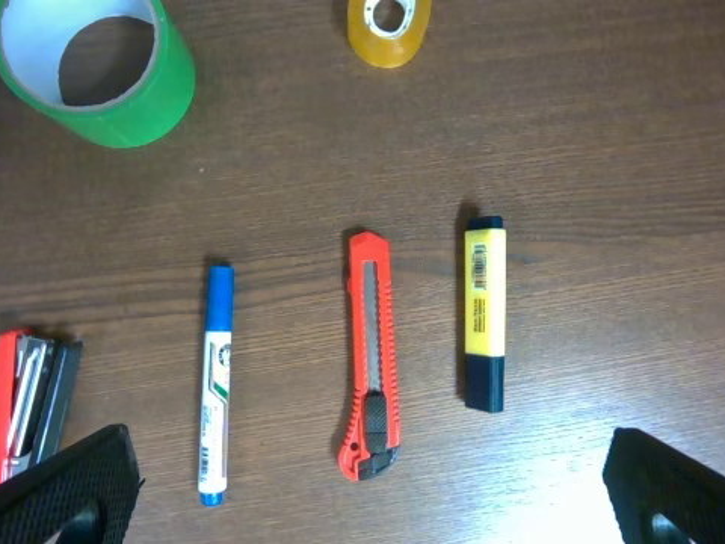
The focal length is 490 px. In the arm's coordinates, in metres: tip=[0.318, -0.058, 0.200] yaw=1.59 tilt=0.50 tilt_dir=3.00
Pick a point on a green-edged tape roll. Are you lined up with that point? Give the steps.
Green-edged tape roll: at (35, 24)
Going straight down, the gripper lands at: (347, 347)
Offset right in the image ≈ -0.176 m
Offset up in the image ≈ 0.180 m
Image right, in the arm's axes = (cos(yaw), sin(yaw)) = (cos(1.59), sin(1.59)) = (-0.019, 1.000)
Image up, in the arm's axes = (-sin(yaw), cos(yaw)) = (-1.000, -0.019)
Move = offset right · image right + offset up · image up = -0.176 · (-0.019, 1.000) + 0.180 · (-1.000, -0.019) = (-0.177, -0.179) m
Target = tip + move = (0.318, -0.058) + (-0.177, -0.179) = (0.141, -0.237) m
Distance to move = √((-0.177)² + (-0.179)²) = 0.252 m
Lined up (within 0.02 m)? 0.252 ≥ 0.02, so no
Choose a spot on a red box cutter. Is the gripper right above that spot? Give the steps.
Red box cutter: at (370, 445)
Going straight down, the gripper lands at: (347, 347)
Offset right in the image ≈ 0.013 m
Offset up in the image ≈ -0.055 m
Image right, in the arm's axes = (cos(yaw), sin(yaw)) = (cos(1.59), sin(1.59)) = (-0.019, 1.000)
Image up, in the arm's axes = (-sin(yaw), cos(yaw)) = (-1.000, -0.019)
Move = offset right · image right + offset up · image up = 0.013 · (-0.019, 1.000) + (-0.055) · (-1.000, -0.019) = (0.055, 0.014) m
Target = tip + move = (0.318, -0.058) + (0.055, 0.014) = (0.373, -0.044) m
Distance to move = √(0.055² + 0.014²) = 0.057 m
Lined up (within 0.02 m)? 0.057 ≥ 0.02, so no
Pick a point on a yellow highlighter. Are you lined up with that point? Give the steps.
Yellow highlighter: at (485, 244)
Going straight down, the gripper lands at: (347, 347)
Offset right in the image ≈ 0.080 m
Offset up in the image ≈ 0.063 m
Image right, in the arm's axes = (cos(yaw), sin(yaw)) = (cos(1.59), sin(1.59)) = (-0.019, 1.000)
Image up, in the arm's axes = (-sin(yaw), cos(yaw)) = (-1.000, -0.019)
Move = offset right · image right + offset up · image up = 0.080 · (-0.019, 1.000) + 0.063 · (-1.000, -0.019) = (-0.065, 0.079) m
Target = tip + move = (0.318, -0.058) + (-0.065, 0.079) = (0.253, 0.021) m
Distance to move = √((-0.065)² + 0.079²) = 0.102 m
Lined up (within 0.02 m)? 0.102 ≥ 0.02, so no
